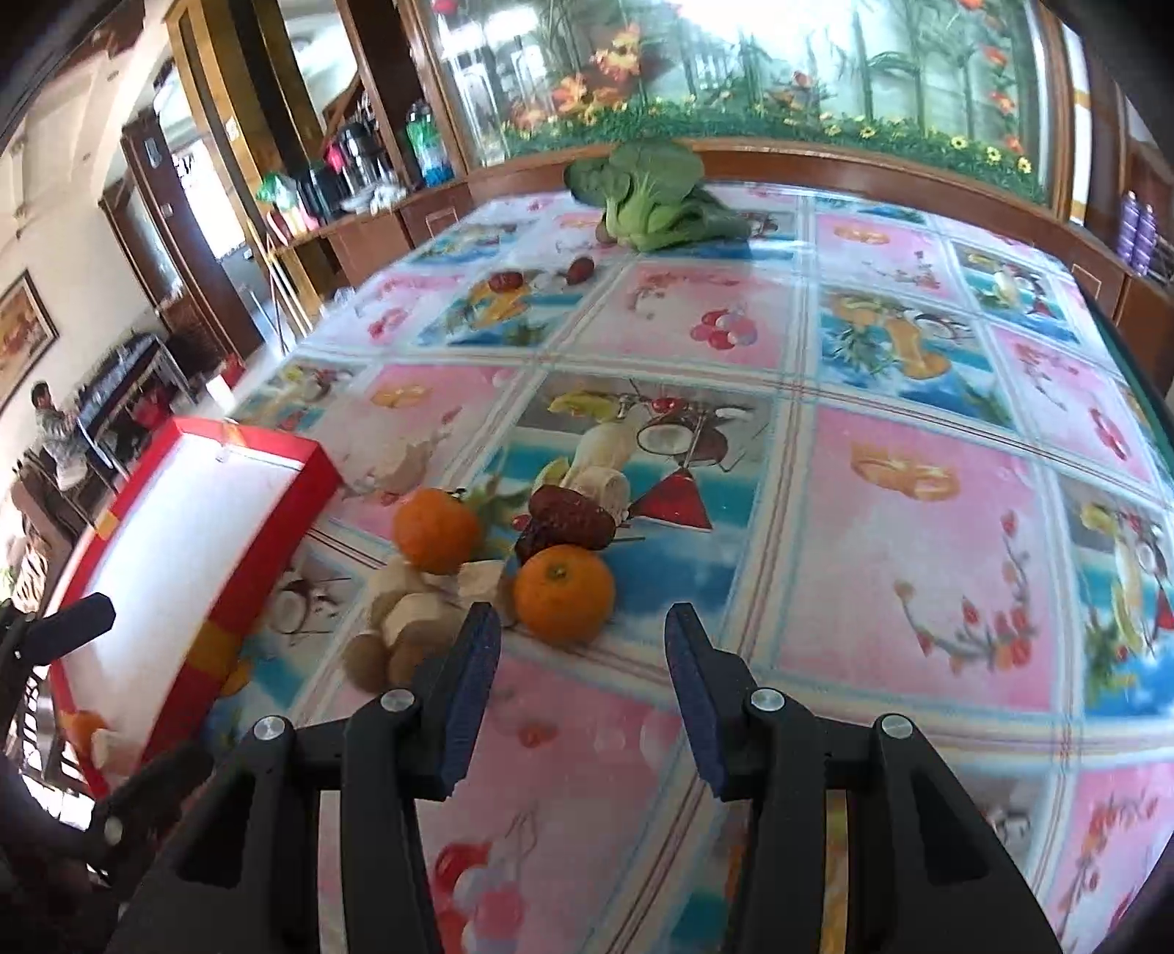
The way the orange at pixel (564, 591) must go, vertically in the frame, to land at the leafy green vegetable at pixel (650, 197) is up.
versus the leafy green vegetable, the orange at pixel (564, 591) in camera depth: closer
